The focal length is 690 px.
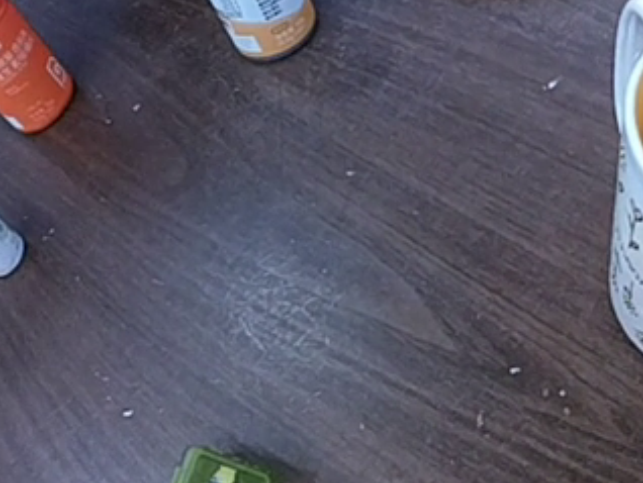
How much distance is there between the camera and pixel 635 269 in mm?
207

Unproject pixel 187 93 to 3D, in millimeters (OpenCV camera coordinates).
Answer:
(-84, -89, 411)

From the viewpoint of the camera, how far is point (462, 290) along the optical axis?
0.295 meters

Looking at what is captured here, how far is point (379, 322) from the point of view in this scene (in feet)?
0.986

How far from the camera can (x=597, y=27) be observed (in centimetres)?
33.9

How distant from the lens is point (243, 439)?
294 millimetres

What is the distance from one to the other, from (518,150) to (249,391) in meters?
0.169

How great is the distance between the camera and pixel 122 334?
34.1 centimetres

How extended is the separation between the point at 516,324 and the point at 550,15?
7.22 inches

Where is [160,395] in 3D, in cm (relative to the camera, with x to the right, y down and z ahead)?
(-7.8, 7.3, 31.8)

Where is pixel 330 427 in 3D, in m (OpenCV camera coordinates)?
(0.003, 0.079, 0.285)

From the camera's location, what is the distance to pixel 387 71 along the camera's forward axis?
0.368 m

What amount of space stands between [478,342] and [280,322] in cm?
9.2

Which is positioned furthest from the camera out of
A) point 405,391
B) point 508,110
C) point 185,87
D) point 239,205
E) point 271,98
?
point 185,87

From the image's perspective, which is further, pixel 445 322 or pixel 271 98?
pixel 271 98

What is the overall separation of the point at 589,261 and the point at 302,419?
0.465ft

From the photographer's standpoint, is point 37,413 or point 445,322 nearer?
point 445,322

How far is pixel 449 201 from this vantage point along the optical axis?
0.317 m

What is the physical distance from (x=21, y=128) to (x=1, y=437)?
8.18 inches

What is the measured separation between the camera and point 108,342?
0.341 metres

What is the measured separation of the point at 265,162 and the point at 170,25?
0.156 meters

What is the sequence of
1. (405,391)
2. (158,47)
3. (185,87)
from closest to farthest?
(405,391)
(185,87)
(158,47)

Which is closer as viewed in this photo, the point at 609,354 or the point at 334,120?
the point at 609,354
